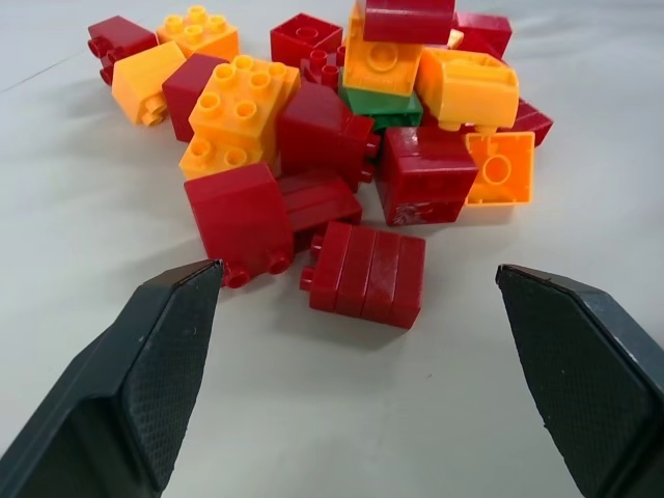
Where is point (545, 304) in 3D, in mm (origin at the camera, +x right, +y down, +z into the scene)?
(43, 11, 82)

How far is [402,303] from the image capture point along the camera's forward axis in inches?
5.40

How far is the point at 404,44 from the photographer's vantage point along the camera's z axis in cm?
15.9

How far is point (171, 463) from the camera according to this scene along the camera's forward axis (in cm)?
7.0

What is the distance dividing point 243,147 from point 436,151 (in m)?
0.077

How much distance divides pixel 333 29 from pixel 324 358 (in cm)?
18.4

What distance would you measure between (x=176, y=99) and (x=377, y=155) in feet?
0.305

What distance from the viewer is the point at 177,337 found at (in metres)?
0.073

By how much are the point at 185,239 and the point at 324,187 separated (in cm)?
6.1

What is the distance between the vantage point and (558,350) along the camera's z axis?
2.98 inches

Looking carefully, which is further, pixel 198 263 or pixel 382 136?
pixel 382 136

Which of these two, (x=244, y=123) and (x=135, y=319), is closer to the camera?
(x=135, y=319)

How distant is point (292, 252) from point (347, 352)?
0.140 feet

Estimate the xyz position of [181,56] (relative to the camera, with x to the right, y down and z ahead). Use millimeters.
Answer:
(-73, -94, 196)

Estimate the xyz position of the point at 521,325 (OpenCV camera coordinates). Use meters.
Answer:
(0.042, 0.017, 0.091)

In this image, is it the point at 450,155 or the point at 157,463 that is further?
the point at 450,155

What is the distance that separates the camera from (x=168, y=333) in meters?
0.069

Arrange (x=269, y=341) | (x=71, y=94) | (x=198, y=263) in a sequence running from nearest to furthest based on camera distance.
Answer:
(x=198, y=263), (x=269, y=341), (x=71, y=94)

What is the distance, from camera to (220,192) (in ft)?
0.453

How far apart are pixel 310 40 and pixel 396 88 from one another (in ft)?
0.252

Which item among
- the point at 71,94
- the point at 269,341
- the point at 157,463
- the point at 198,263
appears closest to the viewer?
the point at 157,463

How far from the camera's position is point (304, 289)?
145 millimetres

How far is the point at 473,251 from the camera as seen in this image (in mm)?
175
